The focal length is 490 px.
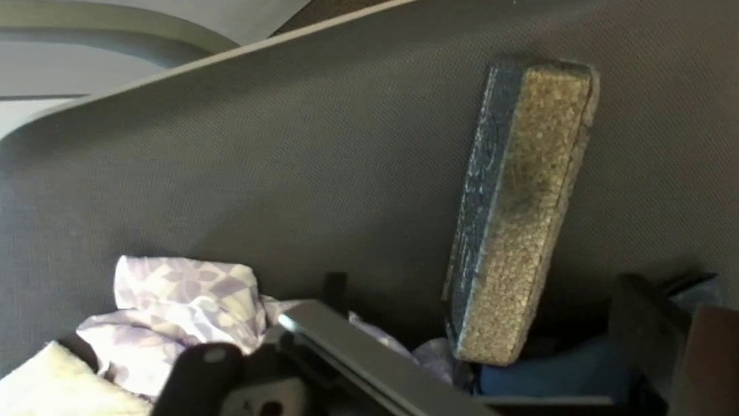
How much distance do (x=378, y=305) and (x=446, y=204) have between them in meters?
0.065

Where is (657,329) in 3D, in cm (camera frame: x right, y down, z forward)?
(7.9, 3.3, 13.2)

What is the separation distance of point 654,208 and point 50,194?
0.298m

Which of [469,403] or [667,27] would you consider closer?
[469,403]

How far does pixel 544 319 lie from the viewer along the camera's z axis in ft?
0.821

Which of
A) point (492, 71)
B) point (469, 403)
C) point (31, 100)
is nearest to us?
point (469, 403)

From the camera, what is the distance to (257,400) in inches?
4.26

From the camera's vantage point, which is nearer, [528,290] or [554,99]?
[554,99]

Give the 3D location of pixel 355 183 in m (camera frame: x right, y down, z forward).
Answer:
(-0.007, -0.012, 0.240)

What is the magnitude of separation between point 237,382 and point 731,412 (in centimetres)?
8.9

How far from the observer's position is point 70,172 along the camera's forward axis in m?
0.249

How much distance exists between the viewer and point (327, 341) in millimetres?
109

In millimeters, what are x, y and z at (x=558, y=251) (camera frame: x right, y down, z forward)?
(94, 22, 241)

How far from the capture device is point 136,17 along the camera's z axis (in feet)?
0.826

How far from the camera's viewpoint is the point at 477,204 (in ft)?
0.672

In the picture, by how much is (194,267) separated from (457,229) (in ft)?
0.448

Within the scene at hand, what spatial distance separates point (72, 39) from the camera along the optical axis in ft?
0.770

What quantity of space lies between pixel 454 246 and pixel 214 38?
7.01 inches

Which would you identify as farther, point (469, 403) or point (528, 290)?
point (528, 290)

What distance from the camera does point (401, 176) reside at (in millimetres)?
237

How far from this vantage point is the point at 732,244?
0.238 metres

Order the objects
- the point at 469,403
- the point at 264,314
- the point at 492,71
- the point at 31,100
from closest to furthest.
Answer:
1. the point at 469,403
2. the point at 492,71
3. the point at 264,314
4. the point at 31,100

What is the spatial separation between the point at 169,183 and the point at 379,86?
114mm
